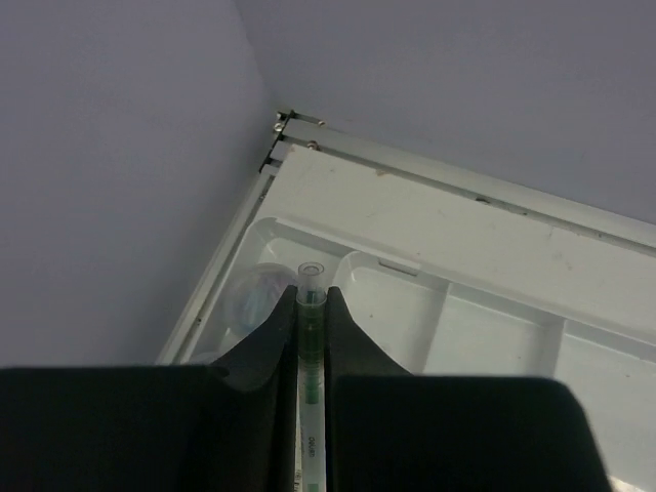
The point at 88,36 — depth? Give it in inches. Digits only.
=> 8.1
The point at 506,222 — depth? Give it in inches. Digits only.
=> 13.3
The point at 593,39 — depth? Give it in inches. Digits only.
=> 8.3
The point at 456,274 — depth? Give it in inches. Digits only.
=> 12.8
